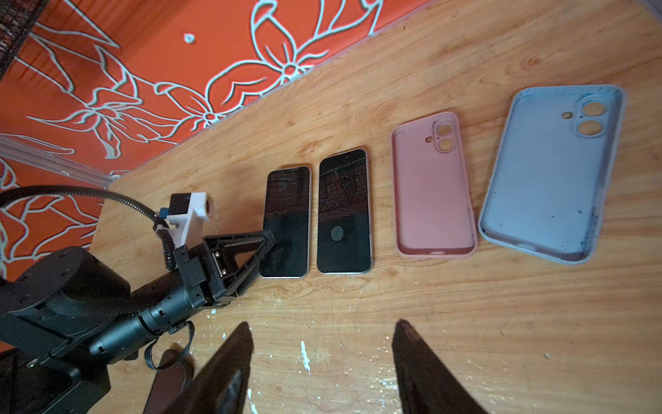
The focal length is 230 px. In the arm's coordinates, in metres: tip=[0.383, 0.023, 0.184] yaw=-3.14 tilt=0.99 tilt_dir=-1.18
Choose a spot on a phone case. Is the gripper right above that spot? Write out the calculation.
Phone case: pixel (541, 214)
Where the gripper would land: (406, 317)
Offset right in the image: about 0.124 m
Offset up in the image: about 0.076 m
Image right, in the arm's axes = (cos(yaw), sin(yaw)) = (cos(-3.14), sin(-3.14)) = (-1.000, -0.002)
Image up, in the arm's axes = (-sin(yaw), cos(yaw)) = (0.002, -1.000)
Move = offset right * image right + offset up * image up = 0.124 * (-1.000, -0.002) + 0.076 * (0.002, -1.000) = (-0.124, -0.076) m
Target = tip + move = (0.383, 0.023) + (-0.124, -0.076) = (0.259, -0.053) m
Distance to move = sqrt((-0.124)^2 + (-0.076)^2) = 0.145 m
Lined up (within 0.02 m)? 0.145 >= 0.02, so no
